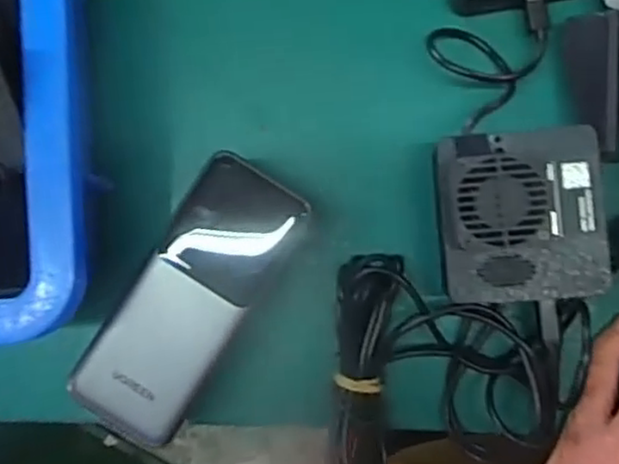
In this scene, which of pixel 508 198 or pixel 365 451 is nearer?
pixel 508 198

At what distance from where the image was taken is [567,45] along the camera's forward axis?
32.8 cm

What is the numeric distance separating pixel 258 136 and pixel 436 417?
0.17m

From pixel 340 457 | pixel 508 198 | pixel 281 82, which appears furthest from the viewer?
pixel 281 82

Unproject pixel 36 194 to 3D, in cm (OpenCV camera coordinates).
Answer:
(-10.5, -1.5, 27.0)

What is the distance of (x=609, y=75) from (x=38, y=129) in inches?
9.87

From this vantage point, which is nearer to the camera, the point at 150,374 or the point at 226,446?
the point at 150,374

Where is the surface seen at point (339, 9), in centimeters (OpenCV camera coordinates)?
(1.7, -12.3, 37.6)

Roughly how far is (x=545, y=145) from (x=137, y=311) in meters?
0.20

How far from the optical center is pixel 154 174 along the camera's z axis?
0.35m

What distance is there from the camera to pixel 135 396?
30.5 centimetres

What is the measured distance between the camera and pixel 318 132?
0.36 meters

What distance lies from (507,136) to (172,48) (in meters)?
0.18

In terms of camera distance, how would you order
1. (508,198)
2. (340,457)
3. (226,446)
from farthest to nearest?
(226,446), (340,457), (508,198)

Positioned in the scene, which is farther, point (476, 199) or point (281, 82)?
point (281, 82)

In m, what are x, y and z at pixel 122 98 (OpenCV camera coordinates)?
(-0.094, -0.067, 0.350)

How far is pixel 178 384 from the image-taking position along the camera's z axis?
0.31m

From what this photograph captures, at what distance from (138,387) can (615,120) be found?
24.8 cm

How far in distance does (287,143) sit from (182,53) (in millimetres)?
74

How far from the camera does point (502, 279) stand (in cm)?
30.2

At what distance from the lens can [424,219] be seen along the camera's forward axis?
0.35m

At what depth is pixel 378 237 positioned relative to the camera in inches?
13.78

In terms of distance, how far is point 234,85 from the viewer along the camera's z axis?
367 mm
